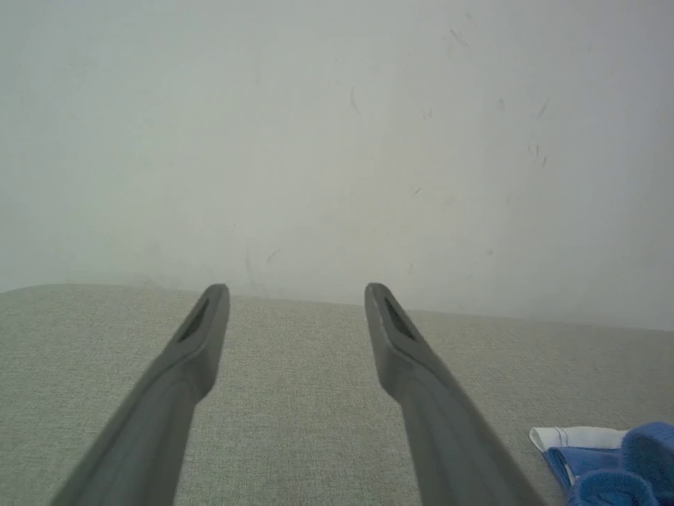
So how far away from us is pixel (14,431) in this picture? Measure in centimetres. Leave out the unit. 19.6
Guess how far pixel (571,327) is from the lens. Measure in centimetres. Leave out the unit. 47.1
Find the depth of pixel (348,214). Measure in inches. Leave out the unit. 20.4
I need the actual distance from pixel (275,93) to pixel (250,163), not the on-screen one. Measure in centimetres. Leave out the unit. 9.6
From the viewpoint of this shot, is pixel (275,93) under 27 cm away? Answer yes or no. no
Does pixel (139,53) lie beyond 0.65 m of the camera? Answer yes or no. no
